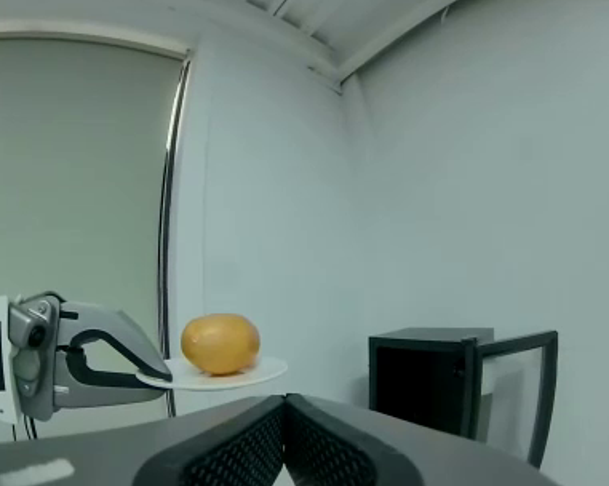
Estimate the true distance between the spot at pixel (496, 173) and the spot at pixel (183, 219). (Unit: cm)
128.9 centimetres.

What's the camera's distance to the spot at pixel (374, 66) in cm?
153.1 centimetres.

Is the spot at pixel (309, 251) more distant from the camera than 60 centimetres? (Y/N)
Y.

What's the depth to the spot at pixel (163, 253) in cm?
89.5 centimetres.

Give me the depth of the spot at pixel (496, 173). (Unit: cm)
92.1 centimetres.

